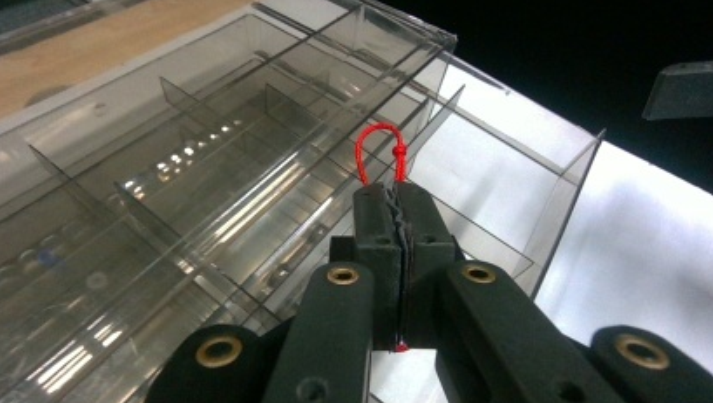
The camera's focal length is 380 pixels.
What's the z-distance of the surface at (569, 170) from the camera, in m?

0.181m

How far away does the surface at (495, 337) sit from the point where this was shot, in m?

0.056m

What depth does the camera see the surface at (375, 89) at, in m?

0.149m

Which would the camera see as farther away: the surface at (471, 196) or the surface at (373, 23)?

the surface at (471, 196)

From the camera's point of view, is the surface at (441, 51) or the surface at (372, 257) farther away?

the surface at (441, 51)

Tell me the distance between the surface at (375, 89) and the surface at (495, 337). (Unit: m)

0.114m

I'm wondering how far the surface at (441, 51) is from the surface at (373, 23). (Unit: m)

0.040m

